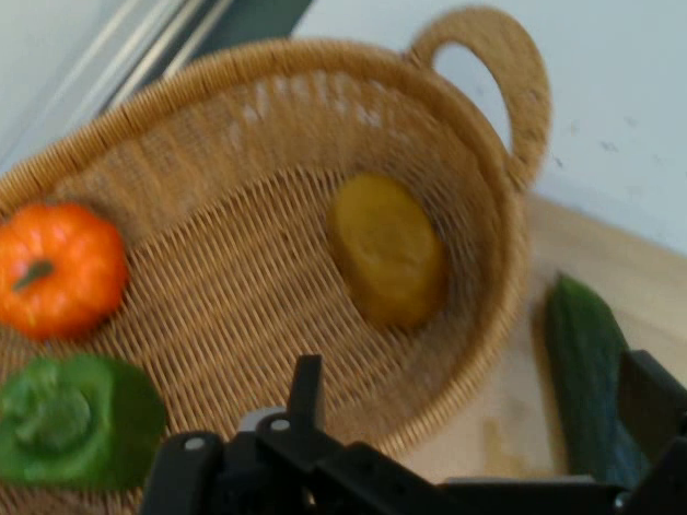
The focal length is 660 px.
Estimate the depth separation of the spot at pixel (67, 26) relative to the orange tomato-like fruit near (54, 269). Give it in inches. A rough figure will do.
7 in.

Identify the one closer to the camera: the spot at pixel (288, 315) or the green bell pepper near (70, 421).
The green bell pepper near (70, 421).

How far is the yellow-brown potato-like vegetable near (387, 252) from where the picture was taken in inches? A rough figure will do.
14 in.

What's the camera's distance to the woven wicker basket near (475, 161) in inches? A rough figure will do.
14 in.

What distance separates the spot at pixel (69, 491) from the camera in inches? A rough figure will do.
14 in.

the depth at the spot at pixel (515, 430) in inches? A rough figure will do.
14 in.

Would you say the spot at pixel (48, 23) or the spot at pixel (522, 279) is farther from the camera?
The spot at pixel (48, 23).

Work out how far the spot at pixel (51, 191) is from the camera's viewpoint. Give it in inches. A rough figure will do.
16 in.

